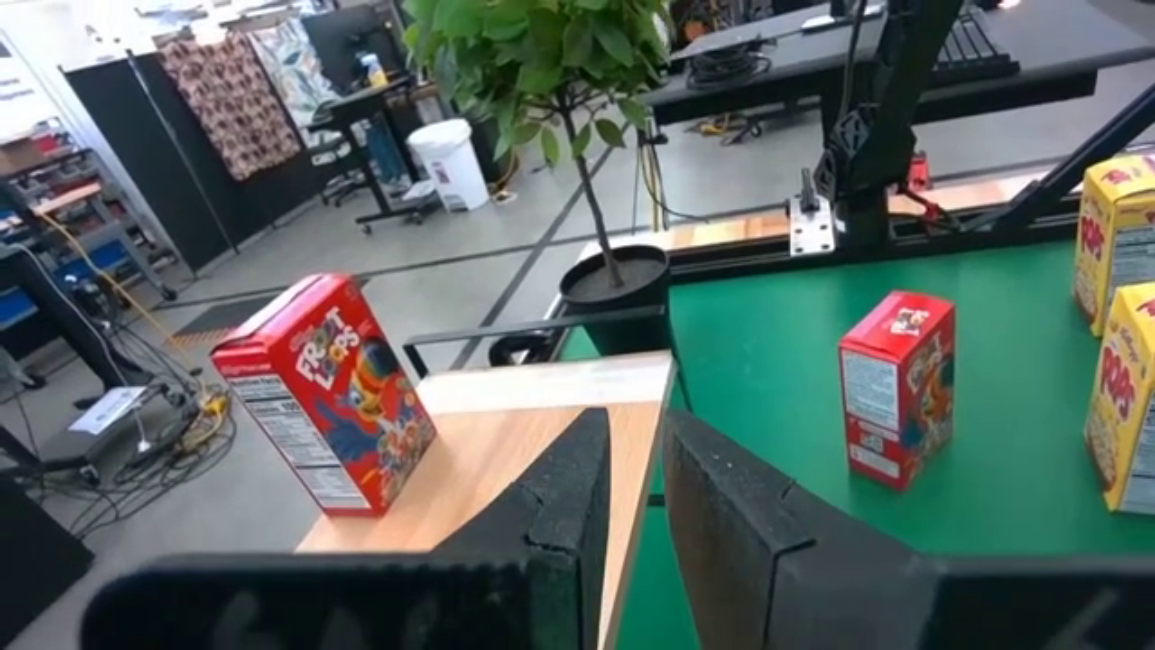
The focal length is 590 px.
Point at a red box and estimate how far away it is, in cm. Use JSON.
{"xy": [307, 363], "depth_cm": 29.5}
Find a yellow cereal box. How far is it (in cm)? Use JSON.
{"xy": [1121, 417], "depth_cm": 34.0}
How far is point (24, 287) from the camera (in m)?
2.490
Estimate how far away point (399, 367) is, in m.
0.356
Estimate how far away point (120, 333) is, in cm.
345.7
